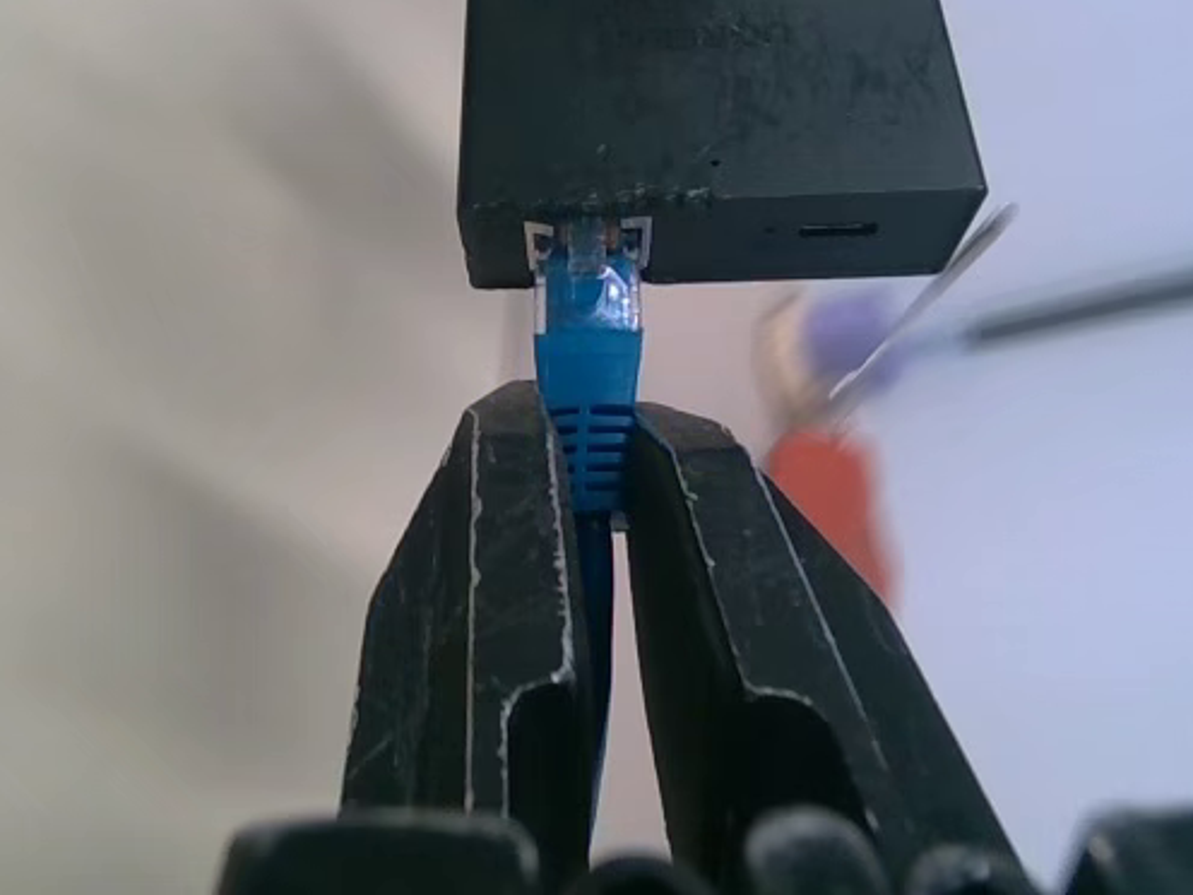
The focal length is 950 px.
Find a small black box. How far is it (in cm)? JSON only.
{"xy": [737, 75], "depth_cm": 11.3}
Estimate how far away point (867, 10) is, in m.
0.117
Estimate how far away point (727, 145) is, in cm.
10.8
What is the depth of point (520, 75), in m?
0.115
